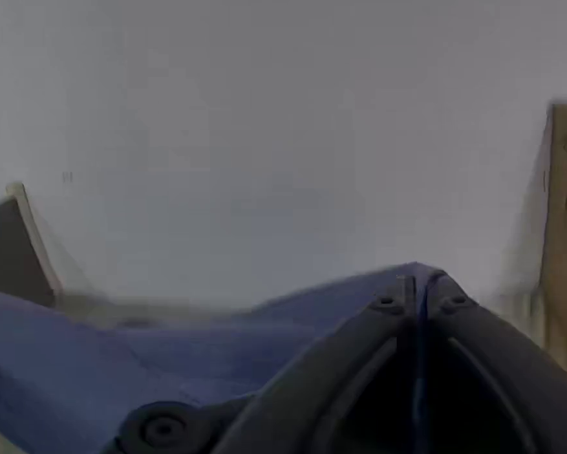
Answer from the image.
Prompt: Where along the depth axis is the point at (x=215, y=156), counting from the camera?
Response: Roughly 823 millimeters

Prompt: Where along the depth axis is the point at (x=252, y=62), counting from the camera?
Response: Roughly 707 millimeters

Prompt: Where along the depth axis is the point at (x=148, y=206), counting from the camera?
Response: Roughly 936 millimeters

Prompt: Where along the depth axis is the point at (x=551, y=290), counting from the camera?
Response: Roughly 693 millimeters

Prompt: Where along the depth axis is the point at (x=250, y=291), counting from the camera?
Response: Roughly 975 millimeters

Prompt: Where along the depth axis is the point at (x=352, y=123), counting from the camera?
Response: Roughly 712 millimeters

